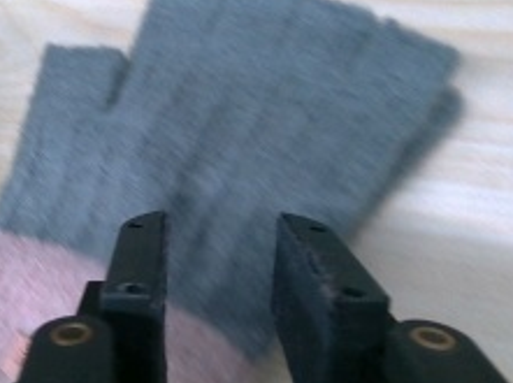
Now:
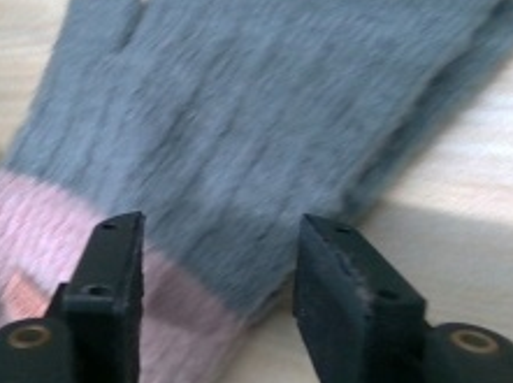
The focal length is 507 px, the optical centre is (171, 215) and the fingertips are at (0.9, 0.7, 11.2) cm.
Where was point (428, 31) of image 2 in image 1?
[397, 110]
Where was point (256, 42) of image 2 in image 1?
[246, 112]
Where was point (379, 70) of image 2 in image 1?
[359, 143]
